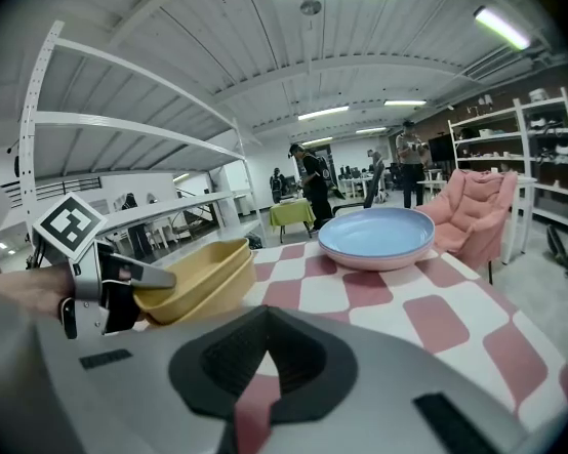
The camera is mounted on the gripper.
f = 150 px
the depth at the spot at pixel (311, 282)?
27.0 cm
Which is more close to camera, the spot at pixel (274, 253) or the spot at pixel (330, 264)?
the spot at pixel (330, 264)
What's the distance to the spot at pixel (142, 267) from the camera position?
14.5 cm
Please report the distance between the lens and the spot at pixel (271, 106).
308.1 cm
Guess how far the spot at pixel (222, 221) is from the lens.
213.8 cm
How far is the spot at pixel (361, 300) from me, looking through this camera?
19.7 cm
